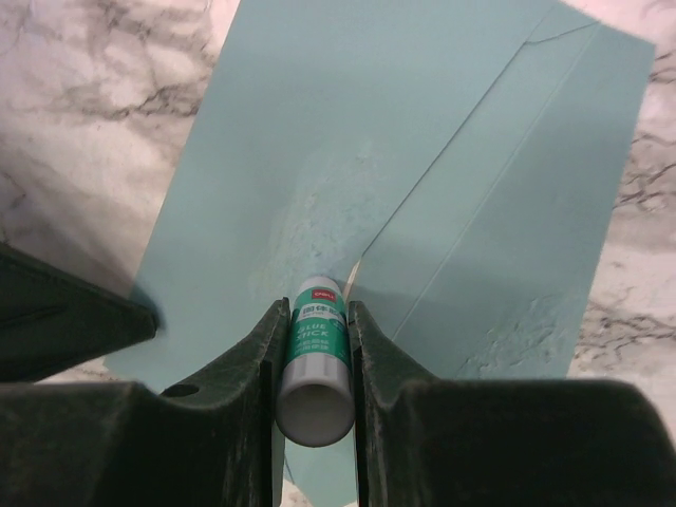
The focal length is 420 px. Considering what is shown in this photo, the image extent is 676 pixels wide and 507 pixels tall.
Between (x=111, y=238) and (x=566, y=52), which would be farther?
(x=111, y=238)

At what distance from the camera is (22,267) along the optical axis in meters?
0.151

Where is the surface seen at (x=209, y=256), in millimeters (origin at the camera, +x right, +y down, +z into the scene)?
(-56, 0, 175)

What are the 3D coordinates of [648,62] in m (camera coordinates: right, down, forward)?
(0.098, -0.062, 0.130)

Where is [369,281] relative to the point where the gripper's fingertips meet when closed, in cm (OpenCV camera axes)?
(1.7, -1.0, 1.6)

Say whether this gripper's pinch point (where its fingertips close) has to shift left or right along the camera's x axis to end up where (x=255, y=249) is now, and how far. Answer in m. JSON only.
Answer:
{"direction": "left", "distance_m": 0.030}

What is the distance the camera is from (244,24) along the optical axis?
149 millimetres

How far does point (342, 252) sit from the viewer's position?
164mm

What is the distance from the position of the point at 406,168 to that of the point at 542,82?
2.07 inches

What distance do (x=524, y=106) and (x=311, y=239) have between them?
0.090 meters

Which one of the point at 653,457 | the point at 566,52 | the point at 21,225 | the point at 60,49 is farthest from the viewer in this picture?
the point at 21,225

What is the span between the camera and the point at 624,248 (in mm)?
145

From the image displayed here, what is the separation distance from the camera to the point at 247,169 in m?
0.162

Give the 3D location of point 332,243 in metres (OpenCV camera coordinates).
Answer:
(-0.004, -0.005, 0.164)

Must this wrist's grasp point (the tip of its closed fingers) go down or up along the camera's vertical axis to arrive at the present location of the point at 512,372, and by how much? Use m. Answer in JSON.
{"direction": "down", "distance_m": 0.027}

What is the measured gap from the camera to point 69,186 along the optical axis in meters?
0.179

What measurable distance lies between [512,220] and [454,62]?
5.9 cm

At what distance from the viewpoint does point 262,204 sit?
0.165 m

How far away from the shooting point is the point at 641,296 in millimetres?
148

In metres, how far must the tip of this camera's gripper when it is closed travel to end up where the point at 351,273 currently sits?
0.023

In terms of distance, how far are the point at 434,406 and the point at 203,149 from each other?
0.153 meters

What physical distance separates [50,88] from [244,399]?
0.170 metres

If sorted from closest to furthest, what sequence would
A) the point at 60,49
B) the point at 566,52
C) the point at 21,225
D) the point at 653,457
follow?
1. the point at 653,457
2. the point at 566,52
3. the point at 60,49
4. the point at 21,225

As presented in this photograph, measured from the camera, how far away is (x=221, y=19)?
5.91 inches

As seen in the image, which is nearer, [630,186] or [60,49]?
[630,186]
